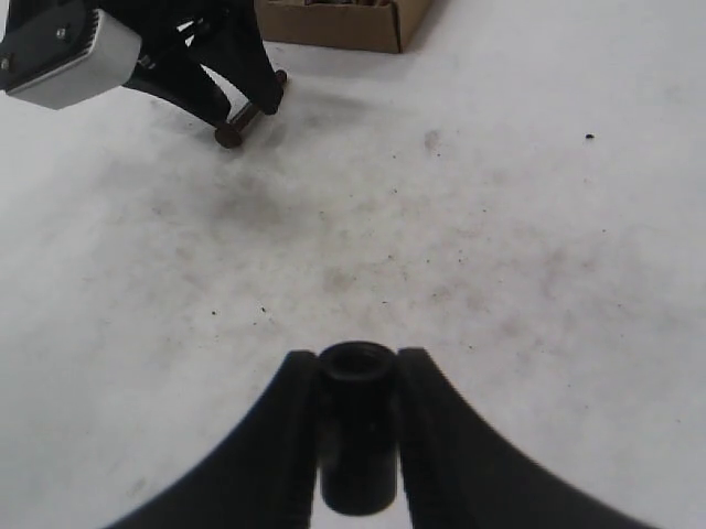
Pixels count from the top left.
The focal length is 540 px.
Q1. Is it the spot at column 365, row 393 or the spot at column 207, row 314 that's farther from the camera?
A1. the spot at column 207, row 314

Q2. Who's farther from the camera here, the short black sleeve near column 356, row 452 or the spot at column 488, row 83?
A2. the spot at column 488, row 83

Q3. Do you think the spot at column 388, row 510 or the spot at column 501, row 256 is closer to the camera?
A3. the spot at column 388, row 510

Q4. what is distance of the spot at column 183, row 129 to the camera
Roughly is fine. Say it as you would aloud.
A4. three hundred ninety-six millimetres

